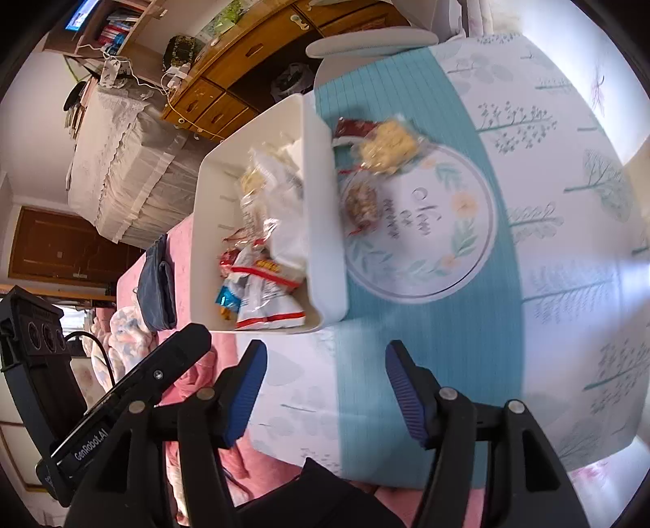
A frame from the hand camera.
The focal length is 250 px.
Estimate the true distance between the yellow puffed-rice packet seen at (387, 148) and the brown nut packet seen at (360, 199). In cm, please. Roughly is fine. approx. 7 cm
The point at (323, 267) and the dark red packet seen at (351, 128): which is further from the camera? the dark red packet seen at (351, 128)
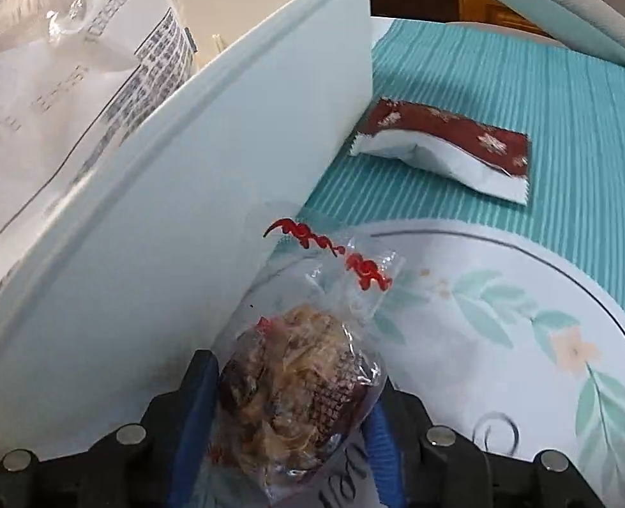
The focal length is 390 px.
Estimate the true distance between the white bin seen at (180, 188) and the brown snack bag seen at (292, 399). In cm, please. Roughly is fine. approx. 6 cm
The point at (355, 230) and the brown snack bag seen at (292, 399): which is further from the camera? the point at (355, 230)
